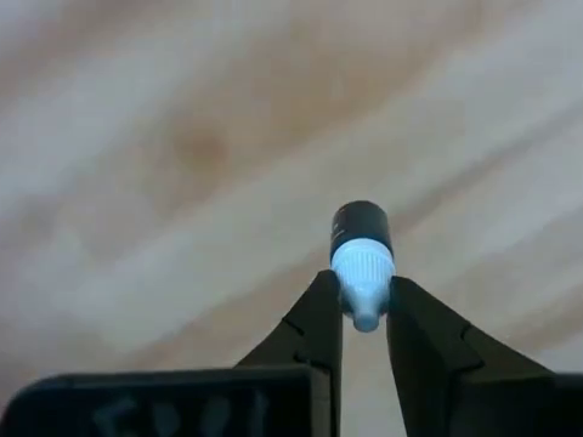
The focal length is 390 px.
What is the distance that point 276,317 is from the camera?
0.630ft

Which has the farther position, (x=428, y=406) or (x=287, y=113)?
(x=287, y=113)

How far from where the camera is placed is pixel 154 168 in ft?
0.530

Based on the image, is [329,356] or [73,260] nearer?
[329,356]

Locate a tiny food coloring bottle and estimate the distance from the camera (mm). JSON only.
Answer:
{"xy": [361, 231], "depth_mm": 107}

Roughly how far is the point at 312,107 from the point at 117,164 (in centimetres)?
8.0

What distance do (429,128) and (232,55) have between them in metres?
0.080

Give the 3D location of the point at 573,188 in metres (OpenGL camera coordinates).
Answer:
(0.126, 0.013, -0.163)

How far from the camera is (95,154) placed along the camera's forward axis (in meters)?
0.160

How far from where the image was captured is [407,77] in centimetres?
14.6

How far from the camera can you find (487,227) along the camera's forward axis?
17.1cm

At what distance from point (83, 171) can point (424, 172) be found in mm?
137

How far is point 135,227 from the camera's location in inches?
6.79

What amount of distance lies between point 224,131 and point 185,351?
11.3 centimetres

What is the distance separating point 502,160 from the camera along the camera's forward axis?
158 mm

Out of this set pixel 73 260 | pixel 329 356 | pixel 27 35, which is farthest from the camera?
pixel 73 260

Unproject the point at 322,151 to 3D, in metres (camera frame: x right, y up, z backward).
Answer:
(0.013, 0.027, -0.158)

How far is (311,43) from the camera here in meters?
0.142
